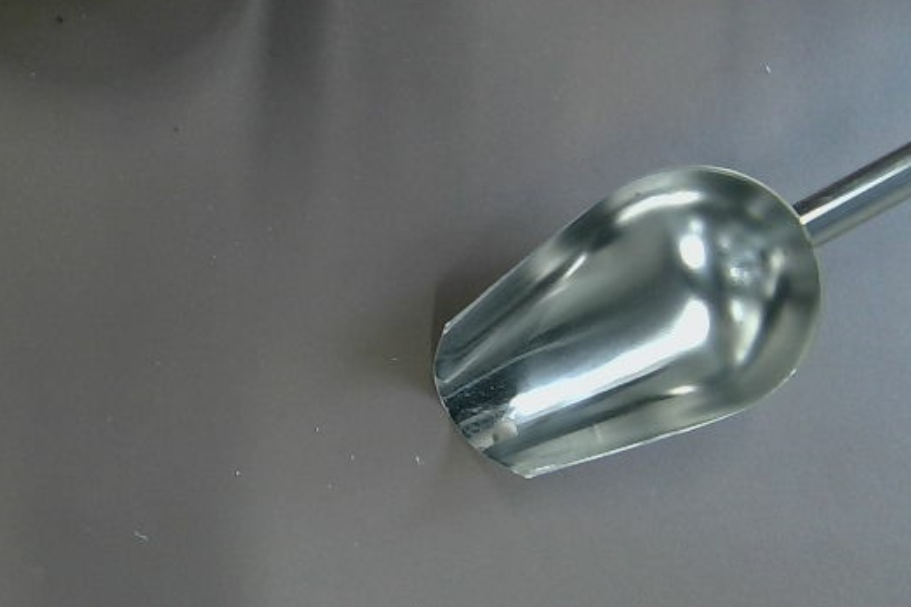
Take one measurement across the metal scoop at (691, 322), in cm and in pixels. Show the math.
Actual size ≈ 10.0 cm
Endpoints: (644, 178), (723, 418)
Apparent size = sqrt((723 - 644)^2 + (418 - 178)^2) = 253 px
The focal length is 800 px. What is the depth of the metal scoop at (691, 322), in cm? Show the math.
Depth = focal length * actual size / apparent size = 800 * 10.0 / 253 = 31.6 cm
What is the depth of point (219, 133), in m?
0.33
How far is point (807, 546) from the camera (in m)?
0.34
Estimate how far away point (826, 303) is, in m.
0.34
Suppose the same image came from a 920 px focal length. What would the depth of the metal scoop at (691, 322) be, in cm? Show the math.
Depth = focal length * actual size / apparent size = 920 * 10.0 / 253 = 36.4 cm
